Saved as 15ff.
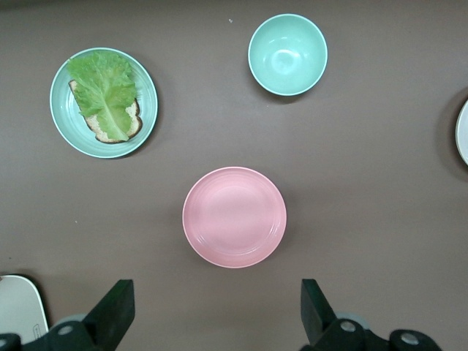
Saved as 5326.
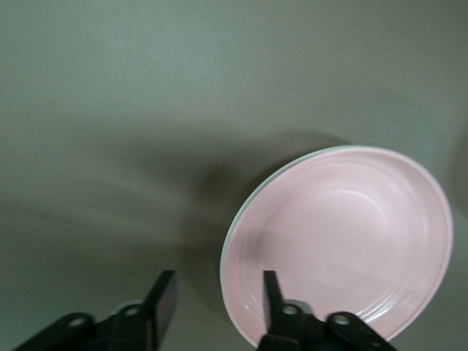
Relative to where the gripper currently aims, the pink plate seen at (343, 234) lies 10.5cm to the right and 0.5cm up.
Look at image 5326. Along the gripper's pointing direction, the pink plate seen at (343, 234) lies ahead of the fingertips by 8.7cm.
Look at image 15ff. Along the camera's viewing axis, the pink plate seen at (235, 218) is 56.0cm out.
